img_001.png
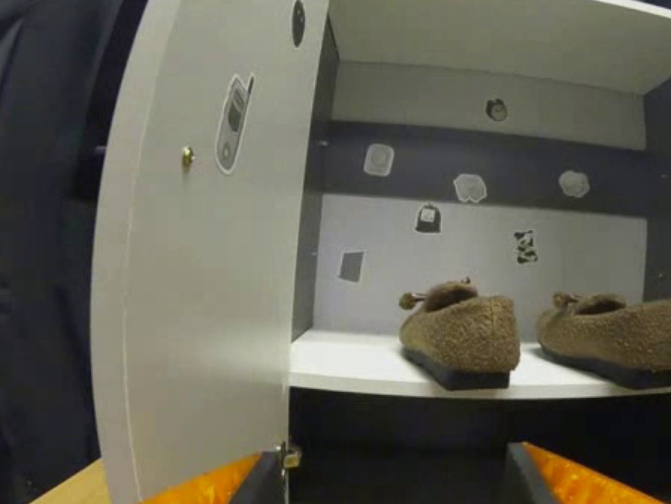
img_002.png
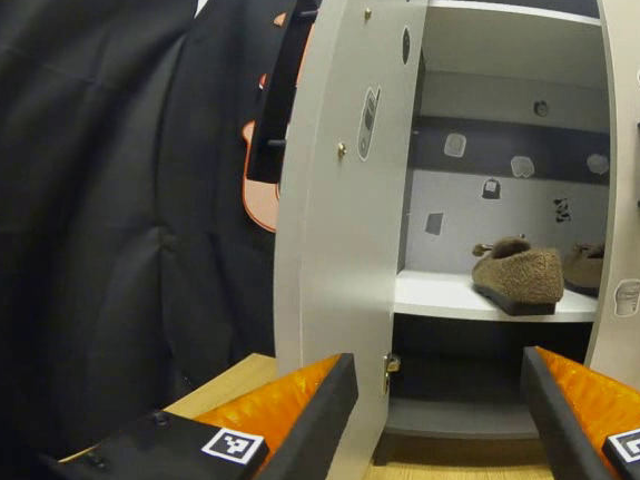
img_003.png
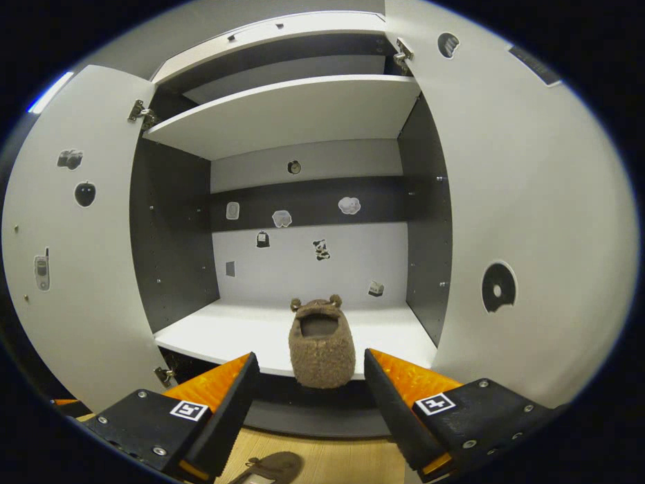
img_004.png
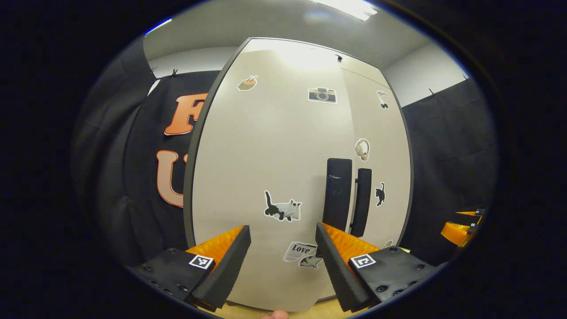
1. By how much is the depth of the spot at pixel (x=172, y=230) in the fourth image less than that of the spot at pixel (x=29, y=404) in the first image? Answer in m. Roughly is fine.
0.24m
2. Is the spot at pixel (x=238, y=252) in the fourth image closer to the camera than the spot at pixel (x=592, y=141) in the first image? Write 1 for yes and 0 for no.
1
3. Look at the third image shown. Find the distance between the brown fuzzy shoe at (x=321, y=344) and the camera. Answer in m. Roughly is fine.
0.19m
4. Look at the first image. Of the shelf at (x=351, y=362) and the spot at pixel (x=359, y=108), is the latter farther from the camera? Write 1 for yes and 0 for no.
1
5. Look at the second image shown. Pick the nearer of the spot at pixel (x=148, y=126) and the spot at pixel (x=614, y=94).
the spot at pixel (x=614, y=94)
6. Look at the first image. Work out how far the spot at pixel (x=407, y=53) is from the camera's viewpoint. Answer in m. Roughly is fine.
0.60m
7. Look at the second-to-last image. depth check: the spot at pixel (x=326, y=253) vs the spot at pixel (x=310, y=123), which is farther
the spot at pixel (x=326, y=253)
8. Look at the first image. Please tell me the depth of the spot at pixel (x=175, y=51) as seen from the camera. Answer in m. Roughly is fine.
0.15m
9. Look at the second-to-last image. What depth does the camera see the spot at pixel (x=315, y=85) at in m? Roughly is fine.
0.24m
